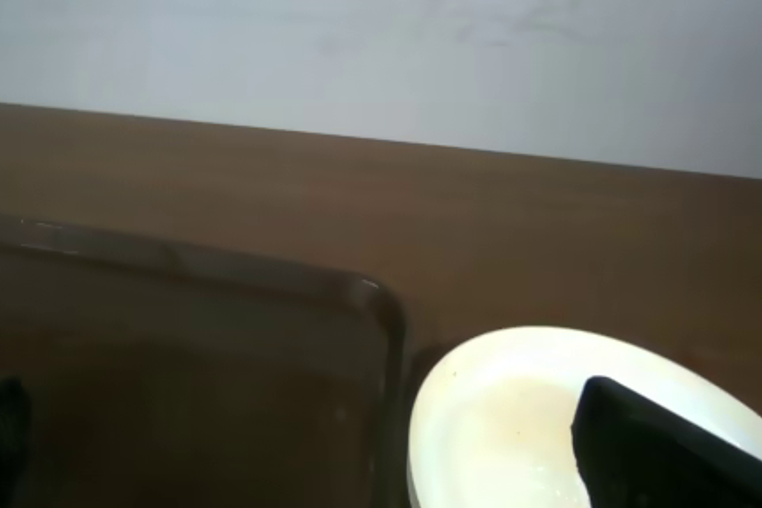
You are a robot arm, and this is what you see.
Question: distance from camera to the white plate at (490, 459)? Give it in centimetres. No need to be exact. Just the number.
Answer: 28

Question: What lateral offset do the fingertips have to make up to be aligned with the white plate? Give it in centimetres. No need to be exact. Just the number. Use signs: + is right.
Answer: 9

Question: What's the image-vertical offset of the white plate from the gripper's line in the wrist camera? Give it in centimetres. No need to be exact. Just the number. Positive means up.
Answer: -17

